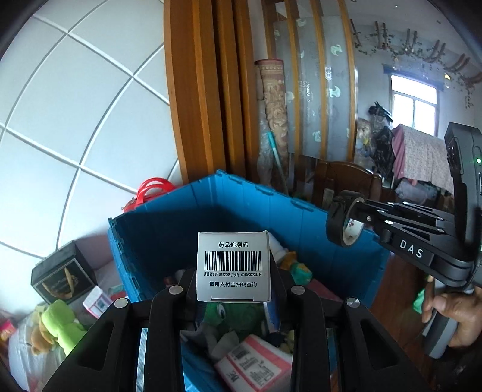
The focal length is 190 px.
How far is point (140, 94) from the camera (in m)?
0.601
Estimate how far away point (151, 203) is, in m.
0.508
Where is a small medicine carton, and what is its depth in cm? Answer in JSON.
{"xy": [233, 261], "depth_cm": 7.3}
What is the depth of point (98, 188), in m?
0.599
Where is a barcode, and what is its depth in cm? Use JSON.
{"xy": [216, 260], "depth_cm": 7.3}
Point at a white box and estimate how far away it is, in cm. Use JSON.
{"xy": [256, 365], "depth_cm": 17.2}
